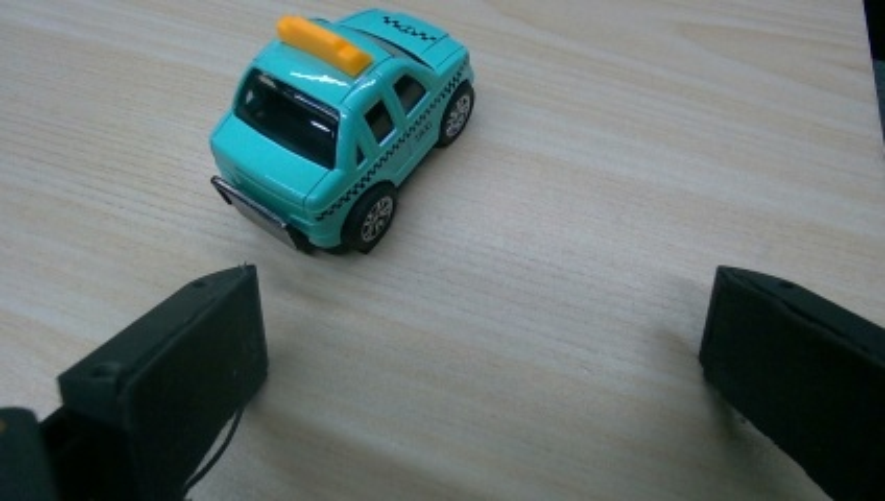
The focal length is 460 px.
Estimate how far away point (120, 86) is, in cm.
13.6
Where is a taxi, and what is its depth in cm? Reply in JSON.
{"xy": [339, 126], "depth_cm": 8.8}
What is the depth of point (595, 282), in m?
0.106
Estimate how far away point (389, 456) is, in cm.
8.9
